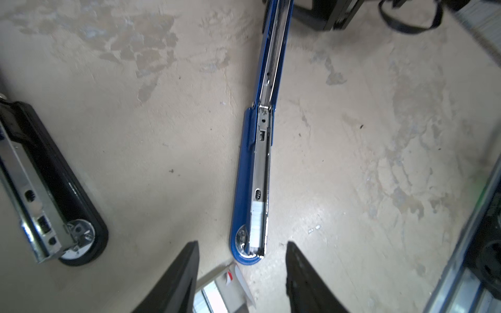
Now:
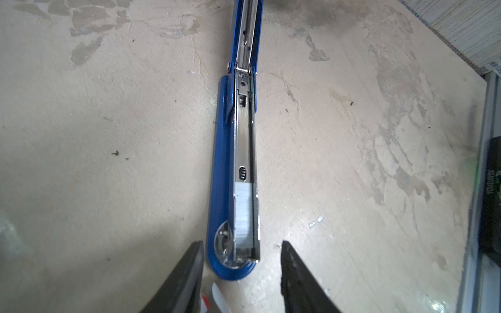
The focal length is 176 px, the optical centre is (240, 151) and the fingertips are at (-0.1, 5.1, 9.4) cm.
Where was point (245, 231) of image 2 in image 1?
[256, 236]
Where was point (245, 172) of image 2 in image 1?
[260, 193]
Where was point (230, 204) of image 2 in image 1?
[248, 214]
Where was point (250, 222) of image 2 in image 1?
[261, 230]
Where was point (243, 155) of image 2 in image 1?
[259, 180]
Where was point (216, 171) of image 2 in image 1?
[239, 187]
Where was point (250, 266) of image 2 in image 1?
[259, 258]
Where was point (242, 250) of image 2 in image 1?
[254, 248]
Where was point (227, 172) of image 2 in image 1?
[248, 189]
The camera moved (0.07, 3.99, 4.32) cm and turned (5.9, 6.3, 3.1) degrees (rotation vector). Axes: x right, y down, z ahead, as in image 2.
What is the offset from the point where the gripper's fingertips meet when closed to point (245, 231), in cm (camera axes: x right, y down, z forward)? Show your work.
In image 1: (256, 236)
Lens distortion: small, but non-square pixels can throw off triangulation
Estimated depth: about 10.5 cm
Right of the camera: about 0.3 cm
Down from the camera: about 4.5 cm
Offset = (right, down, depth) - fingertips = (0.3, 4.5, 10.5) - (-0.1, 5.1, 9.4) = (0.4, -0.6, 1.1) cm
Between the fingers? maybe
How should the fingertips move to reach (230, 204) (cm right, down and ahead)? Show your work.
In image 1: (248, 214)
Lens distortion: small
With the camera's turn undone = (248, 214) rotated by (-5.9, -6.3, -3.1) degrees = (233, 235)
Parallax in y = 235 - 204 = 31 px
Pixels from centre = 235 - 151 = 84 px
Depth = (focal length * move down - pixels from centre * move ahead) / parallax = (176 * 3.99 - 84 * 4.32) / 31 = (702.24 - 362.88) / 31 = 339.36 / 31 = 10.9 cm
Right of the camera: about -0.6 cm
Down from the camera: about 3.1 cm
Offset = (right, down, depth) - fingertips = (-0.6, 3.1, 10.9) - (-0.1, 5.1, 9.4) = (-0.5, -2.0, 1.5) cm
Between the fingers? no
